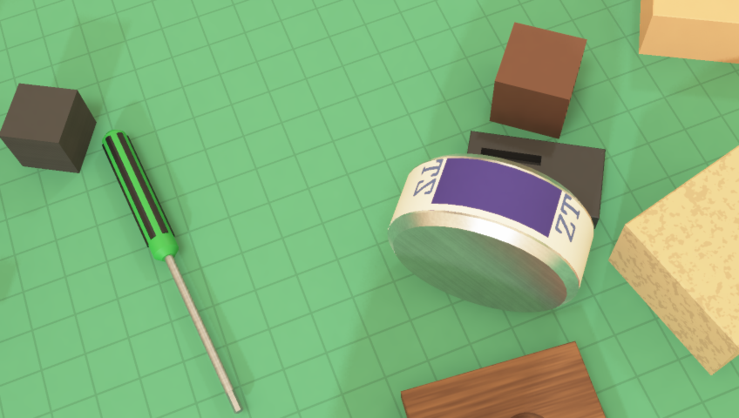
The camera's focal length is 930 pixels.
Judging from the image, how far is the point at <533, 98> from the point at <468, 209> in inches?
4 inches

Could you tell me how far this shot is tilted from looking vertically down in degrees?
26°

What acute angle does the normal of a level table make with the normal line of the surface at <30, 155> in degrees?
90°

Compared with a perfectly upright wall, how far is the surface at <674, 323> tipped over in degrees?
0°

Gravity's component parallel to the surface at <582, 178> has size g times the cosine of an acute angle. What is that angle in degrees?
90°

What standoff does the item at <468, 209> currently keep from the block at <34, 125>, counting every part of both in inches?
7 inches

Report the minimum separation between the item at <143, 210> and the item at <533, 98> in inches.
7 inches

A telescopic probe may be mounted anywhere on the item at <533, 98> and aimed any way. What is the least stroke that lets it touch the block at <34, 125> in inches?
8 inches

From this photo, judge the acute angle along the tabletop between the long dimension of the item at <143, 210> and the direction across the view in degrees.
63°

